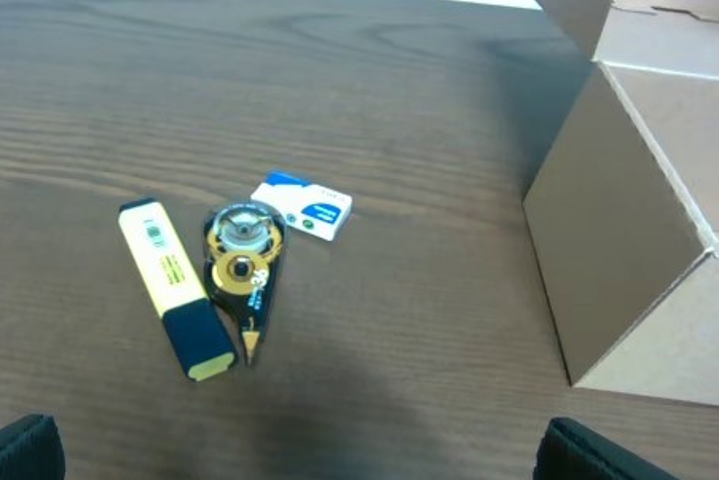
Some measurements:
For a straight-on approach to the cardboard box at 665,196, shift the end effector 14.5 centimetres right and 0.7 centimetres up.
Measured sideways from the fingers, the position of the yellow highlighter at 201,342 is 4.2 centimetres left.
Along the camera's viewing axis, the yellow highlighter at 201,342 is 23.6 centimetres out.
In this image, the depth of the cardboard box at 665,196 is roughly 20.0 centimetres.
